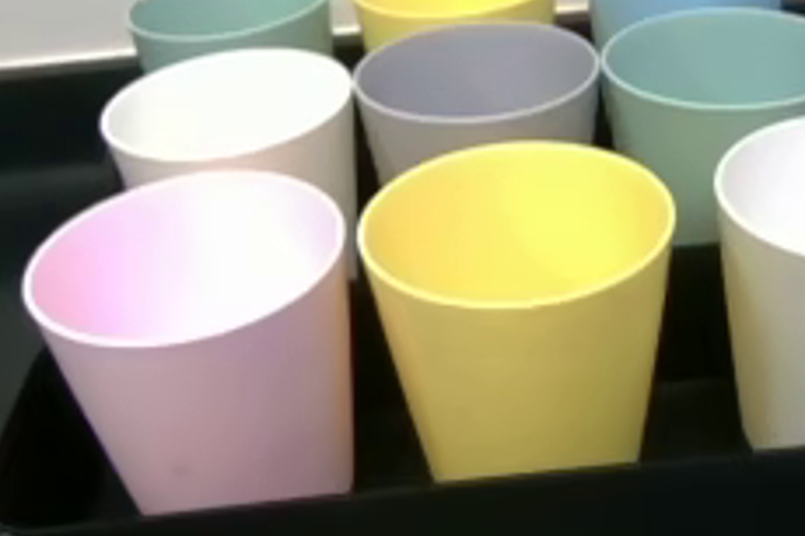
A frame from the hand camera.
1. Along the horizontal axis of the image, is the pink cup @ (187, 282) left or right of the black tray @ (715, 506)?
left
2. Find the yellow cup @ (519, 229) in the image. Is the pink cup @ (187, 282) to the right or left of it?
left
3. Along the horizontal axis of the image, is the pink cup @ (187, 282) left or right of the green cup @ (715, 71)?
left
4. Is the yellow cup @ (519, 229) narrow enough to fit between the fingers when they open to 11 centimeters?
yes
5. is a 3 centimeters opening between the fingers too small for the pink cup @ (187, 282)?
yes
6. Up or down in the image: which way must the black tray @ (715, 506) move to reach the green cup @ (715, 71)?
up
